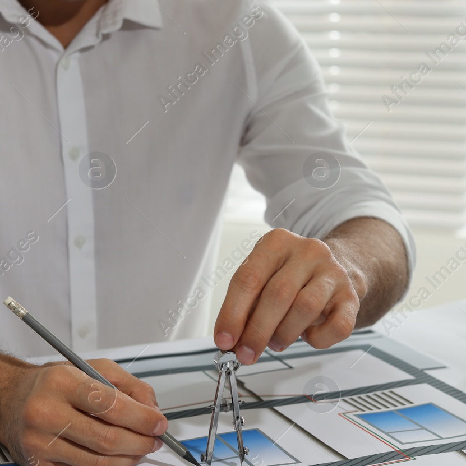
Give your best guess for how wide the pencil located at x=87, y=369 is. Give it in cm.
About 0.7 cm.
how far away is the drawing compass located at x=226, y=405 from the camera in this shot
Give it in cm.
About 100.0 cm.
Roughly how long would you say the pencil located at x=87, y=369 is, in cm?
About 20.7 cm.
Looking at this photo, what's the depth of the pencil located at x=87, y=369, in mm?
About 950 mm.
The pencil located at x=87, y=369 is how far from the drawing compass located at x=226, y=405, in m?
About 0.128 m.
